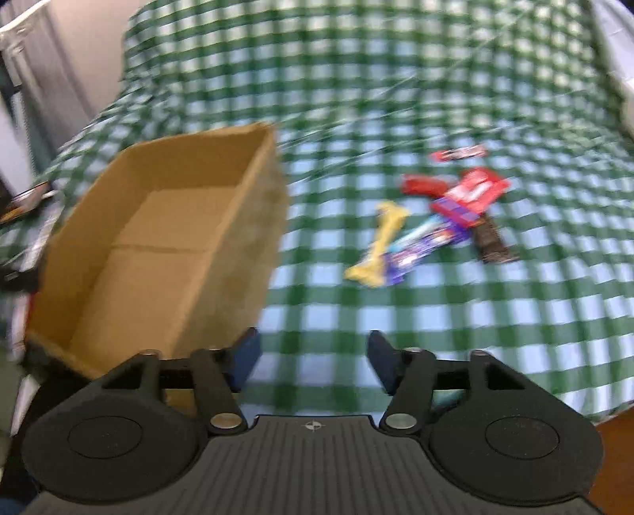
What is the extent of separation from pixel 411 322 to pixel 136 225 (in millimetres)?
437

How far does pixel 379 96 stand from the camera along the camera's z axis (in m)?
0.536

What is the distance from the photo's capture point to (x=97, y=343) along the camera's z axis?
309mm

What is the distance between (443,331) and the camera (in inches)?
11.10

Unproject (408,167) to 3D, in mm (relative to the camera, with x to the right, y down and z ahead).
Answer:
(156, -159, 454)

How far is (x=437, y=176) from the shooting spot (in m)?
0.432

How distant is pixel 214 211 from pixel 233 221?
181 mm

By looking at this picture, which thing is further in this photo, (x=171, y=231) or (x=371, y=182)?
(x=371, y=182)

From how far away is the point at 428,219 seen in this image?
15.22 inches

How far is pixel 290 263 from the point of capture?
376mm

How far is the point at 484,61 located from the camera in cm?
45.2

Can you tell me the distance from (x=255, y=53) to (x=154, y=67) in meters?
0.269

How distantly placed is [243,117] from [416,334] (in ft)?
1.937

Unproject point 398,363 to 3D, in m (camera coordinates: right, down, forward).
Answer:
(0.027, 0.031, 0.088)

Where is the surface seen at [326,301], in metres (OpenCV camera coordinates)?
(0.014, 0.042, 0.332)

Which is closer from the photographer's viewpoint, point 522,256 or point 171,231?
point 522,256

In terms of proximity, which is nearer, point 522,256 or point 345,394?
point 345,394

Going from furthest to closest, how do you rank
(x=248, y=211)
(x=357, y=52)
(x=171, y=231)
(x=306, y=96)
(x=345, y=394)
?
(x=306, y=96) > (x=357, y=52) > (x=171, y=231) > (x=248, y=211) > (x=345, y=394)

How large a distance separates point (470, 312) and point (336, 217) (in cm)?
22.2

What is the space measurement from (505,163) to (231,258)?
0.483 meters

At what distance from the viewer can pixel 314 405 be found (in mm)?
265

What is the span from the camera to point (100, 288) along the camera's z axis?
36.4 cm

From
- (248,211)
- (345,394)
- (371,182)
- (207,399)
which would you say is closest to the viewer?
(207,399)
